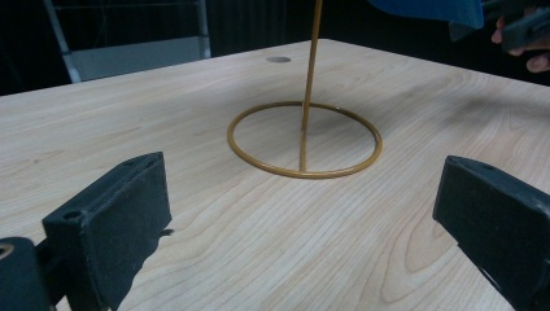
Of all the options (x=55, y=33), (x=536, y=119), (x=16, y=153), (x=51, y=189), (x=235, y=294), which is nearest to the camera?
(x=235, y=294)

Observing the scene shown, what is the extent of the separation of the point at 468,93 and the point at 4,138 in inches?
23.24

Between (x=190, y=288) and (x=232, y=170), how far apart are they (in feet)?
0.361

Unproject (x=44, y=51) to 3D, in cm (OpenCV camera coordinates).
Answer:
(-117.4, -53.4, 142.2)

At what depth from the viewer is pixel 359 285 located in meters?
0.157

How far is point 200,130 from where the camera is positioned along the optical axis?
11.99 inches

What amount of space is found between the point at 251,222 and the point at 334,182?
8.1 centimetres

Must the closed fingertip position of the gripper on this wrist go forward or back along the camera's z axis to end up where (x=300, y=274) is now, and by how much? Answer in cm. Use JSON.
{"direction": "forward", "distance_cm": 4.9}

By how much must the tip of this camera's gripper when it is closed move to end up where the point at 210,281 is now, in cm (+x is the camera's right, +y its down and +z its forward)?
(-4.6, 6.3, 4.3)

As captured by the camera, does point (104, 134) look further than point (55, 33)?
No

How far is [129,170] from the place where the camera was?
77mm

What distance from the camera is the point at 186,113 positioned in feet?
1.111

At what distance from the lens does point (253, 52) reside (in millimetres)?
603

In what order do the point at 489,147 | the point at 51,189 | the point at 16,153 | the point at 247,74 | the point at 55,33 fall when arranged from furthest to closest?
the point at 55,33, the point at 247,74, the point at 489,147, the point at 16,153, the point at 51,189

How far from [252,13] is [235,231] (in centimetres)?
263.0

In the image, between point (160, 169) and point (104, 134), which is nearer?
point (160, 169)

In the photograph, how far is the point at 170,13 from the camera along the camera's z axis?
1923mm

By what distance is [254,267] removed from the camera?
165 mm

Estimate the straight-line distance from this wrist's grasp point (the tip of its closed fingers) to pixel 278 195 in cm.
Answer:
10.9

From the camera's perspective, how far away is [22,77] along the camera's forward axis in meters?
1.260

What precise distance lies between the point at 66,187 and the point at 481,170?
0.263 metres

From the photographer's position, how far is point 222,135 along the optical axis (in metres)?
0.295

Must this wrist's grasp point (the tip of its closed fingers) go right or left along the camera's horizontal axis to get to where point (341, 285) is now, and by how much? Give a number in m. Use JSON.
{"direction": "right", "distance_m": 0.027}

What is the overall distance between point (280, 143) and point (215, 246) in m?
0.135

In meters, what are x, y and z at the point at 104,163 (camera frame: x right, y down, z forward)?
(-0.151, 0.007, 0.247)

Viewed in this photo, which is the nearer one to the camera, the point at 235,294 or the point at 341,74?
the point at 235,294

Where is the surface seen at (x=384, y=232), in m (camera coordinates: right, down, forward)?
(0.074, 0.052, 0.189)
